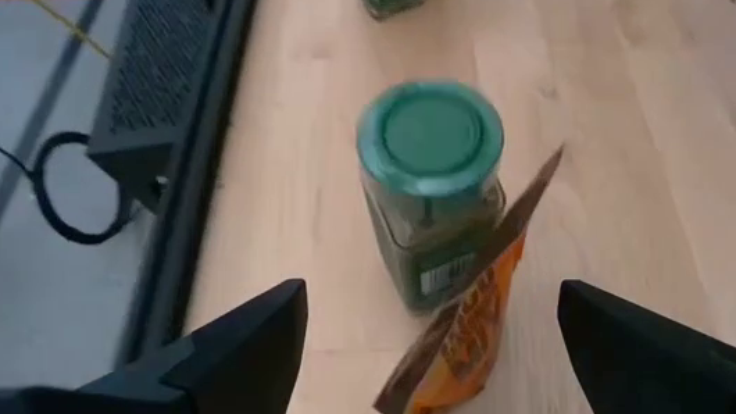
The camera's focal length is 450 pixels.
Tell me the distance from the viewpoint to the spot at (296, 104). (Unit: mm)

Around 290mm.

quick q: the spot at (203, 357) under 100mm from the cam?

yes

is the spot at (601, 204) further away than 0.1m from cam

yes

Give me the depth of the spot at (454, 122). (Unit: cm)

Approximately 13.2cm.

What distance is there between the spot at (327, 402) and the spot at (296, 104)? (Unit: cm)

approx 17.9cm

